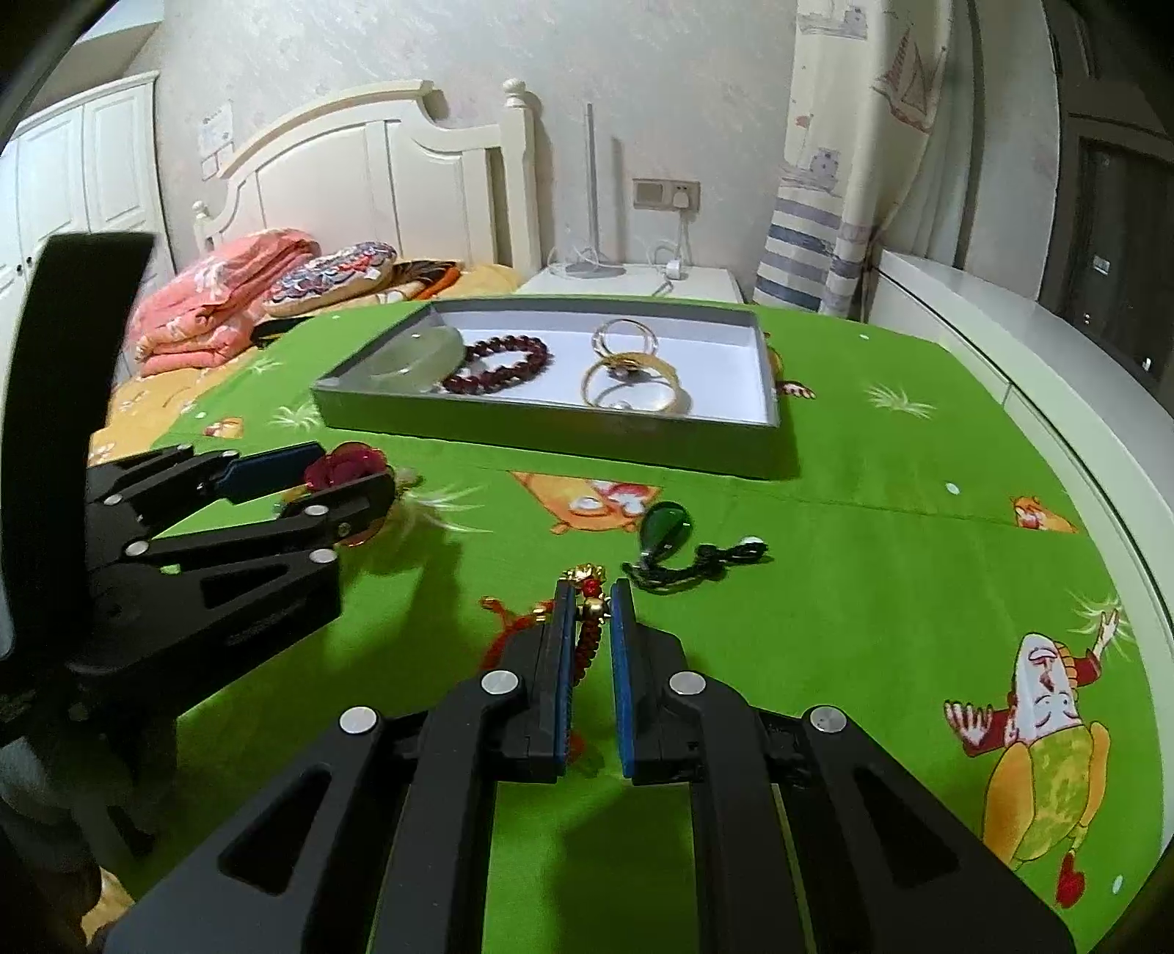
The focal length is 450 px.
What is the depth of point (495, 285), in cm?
103.9
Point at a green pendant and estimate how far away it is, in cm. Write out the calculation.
Pixel: (666, 525)
Opposite edges: (645, 515), (676, 549)
Apparent span = √((676 − 645)² + (549 − 515)²) = 46 px
True span ≈ 2.1 cm
Distance = focal length × true span / apparent span = 450 × 2.1 / 46 = 20.5 cm
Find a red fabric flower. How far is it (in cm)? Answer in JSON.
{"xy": [352, 461], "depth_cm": 17.3}
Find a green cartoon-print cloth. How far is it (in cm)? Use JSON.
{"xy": [899, 591], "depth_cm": 16.2}
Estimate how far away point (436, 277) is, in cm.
103.1
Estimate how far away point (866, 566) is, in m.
0.17
